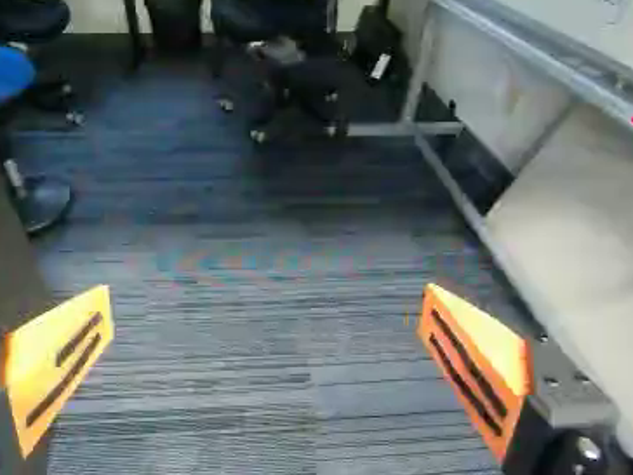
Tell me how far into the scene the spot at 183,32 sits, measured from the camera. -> Roughly 252.4 cm.
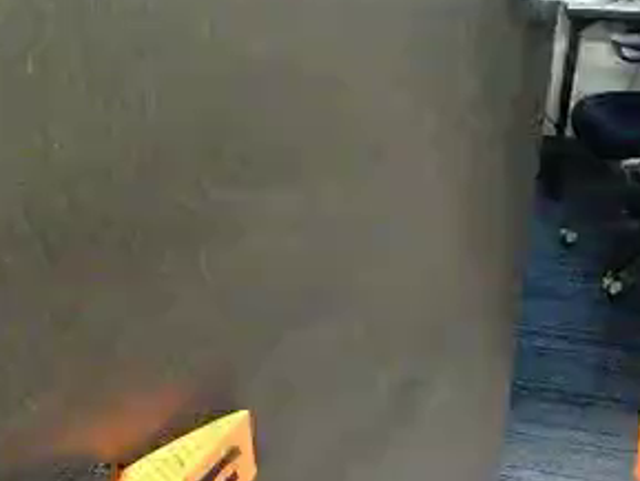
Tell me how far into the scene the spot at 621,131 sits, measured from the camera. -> Roughly 150.2 cm.
